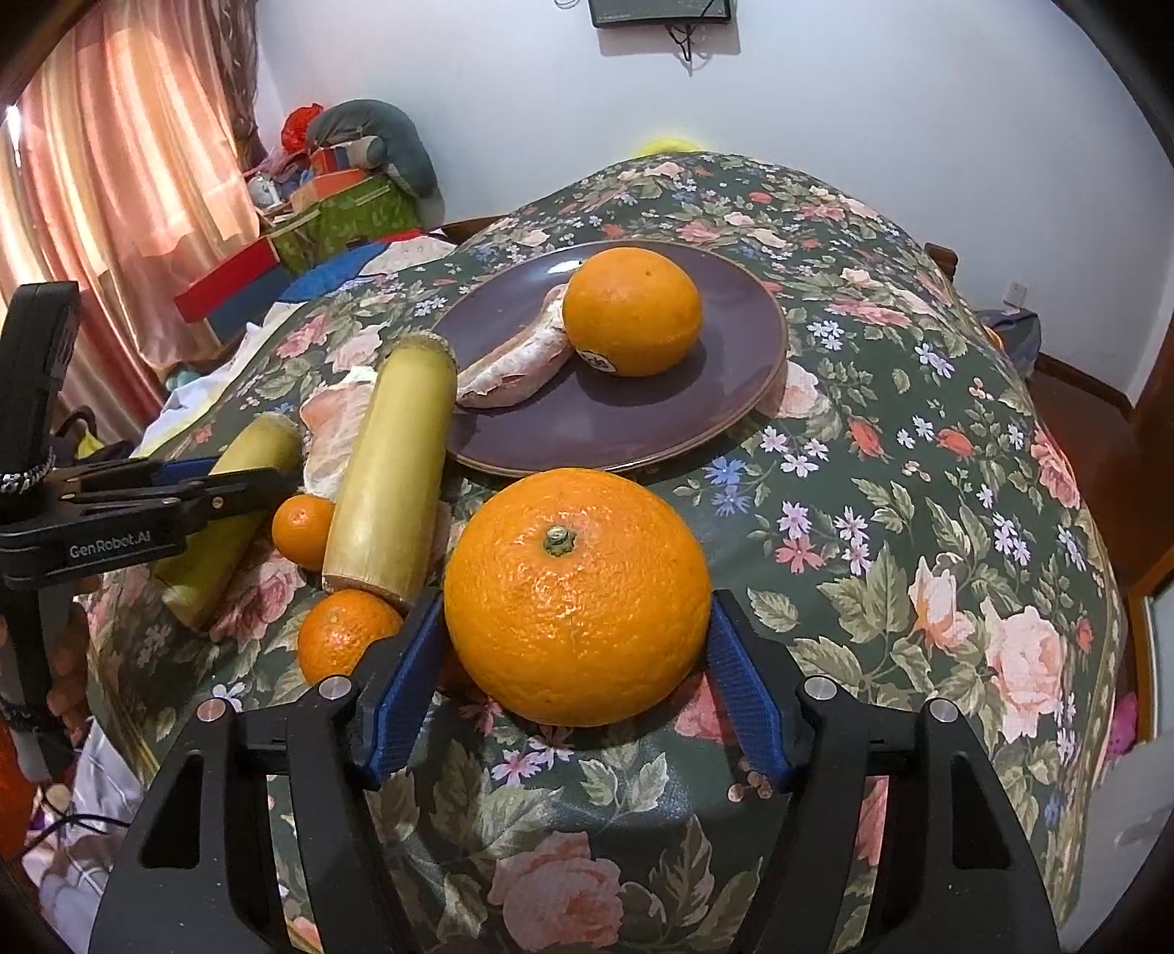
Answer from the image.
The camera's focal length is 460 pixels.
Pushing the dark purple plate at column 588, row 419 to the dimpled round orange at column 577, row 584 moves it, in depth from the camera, closer
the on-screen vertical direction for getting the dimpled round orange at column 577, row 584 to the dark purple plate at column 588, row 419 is up
